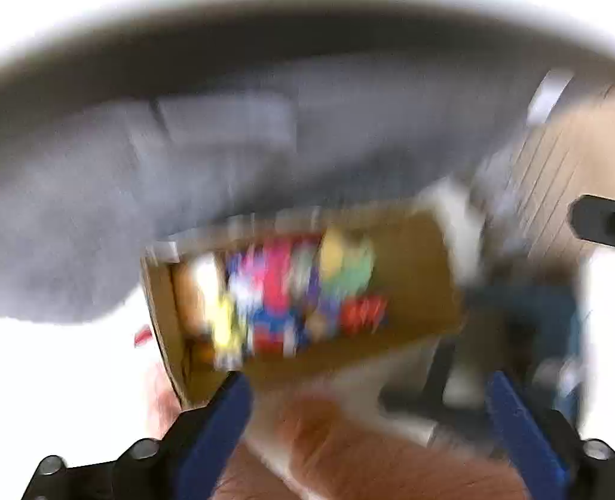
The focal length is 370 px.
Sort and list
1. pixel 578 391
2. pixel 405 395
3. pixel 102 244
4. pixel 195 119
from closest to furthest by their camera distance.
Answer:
pixel 195 119 < pixel 102 244 < pixel 578 391 < pixel 405 395

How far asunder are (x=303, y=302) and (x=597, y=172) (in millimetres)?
725

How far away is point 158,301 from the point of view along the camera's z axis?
1.321ft

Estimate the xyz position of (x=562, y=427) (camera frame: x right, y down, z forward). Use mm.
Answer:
(60, 43, 65)

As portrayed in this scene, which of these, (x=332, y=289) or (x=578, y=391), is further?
(x=332, y=289)

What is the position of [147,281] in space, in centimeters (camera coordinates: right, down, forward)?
(-17.2, 3.0, 36.6)

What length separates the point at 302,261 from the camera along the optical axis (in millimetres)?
667

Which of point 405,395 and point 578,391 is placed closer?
point 578,391

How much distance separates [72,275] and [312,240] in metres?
0.441

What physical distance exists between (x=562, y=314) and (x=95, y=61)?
0.622 metres

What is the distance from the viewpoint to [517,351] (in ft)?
1.798

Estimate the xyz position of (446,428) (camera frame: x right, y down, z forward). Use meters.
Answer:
(0.273, 0.363, 0.646)

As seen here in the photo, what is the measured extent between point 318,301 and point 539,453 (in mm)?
605

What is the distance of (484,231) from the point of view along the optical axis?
0.925m

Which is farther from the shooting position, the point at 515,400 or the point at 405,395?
the point at 405,395

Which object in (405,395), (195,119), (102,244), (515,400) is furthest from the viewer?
(405,395)

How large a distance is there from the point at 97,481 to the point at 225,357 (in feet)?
1.835

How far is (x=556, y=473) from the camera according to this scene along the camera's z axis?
0.176 ft

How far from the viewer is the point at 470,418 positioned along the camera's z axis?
0.589m

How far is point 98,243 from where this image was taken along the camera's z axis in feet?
0.919

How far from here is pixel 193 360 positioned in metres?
0.590

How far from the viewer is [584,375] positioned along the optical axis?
426mm

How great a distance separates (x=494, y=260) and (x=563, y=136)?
395 mm
